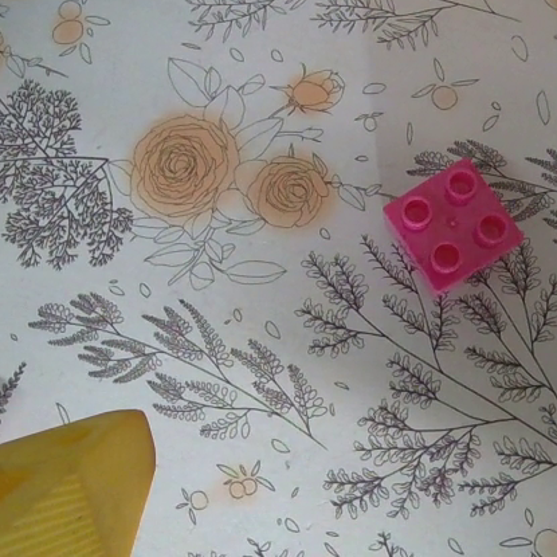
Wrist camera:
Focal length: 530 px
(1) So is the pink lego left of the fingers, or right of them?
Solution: right
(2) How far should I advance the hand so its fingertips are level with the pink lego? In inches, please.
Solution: 3.0 inches
